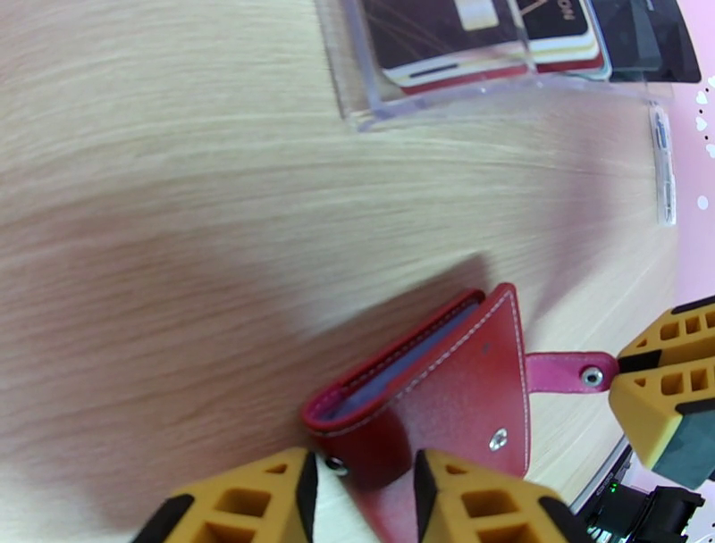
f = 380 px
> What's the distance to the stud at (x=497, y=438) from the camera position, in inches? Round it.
~5 inches.
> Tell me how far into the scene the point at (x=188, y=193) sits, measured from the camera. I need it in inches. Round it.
~3 inches.
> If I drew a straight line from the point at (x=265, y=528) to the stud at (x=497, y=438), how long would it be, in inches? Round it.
~4 inches.
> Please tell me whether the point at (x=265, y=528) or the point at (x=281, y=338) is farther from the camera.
The point at (x=281, y=338).
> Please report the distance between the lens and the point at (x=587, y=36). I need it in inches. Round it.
~2 inches.
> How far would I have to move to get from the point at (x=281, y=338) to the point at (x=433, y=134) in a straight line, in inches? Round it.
~3 inches.
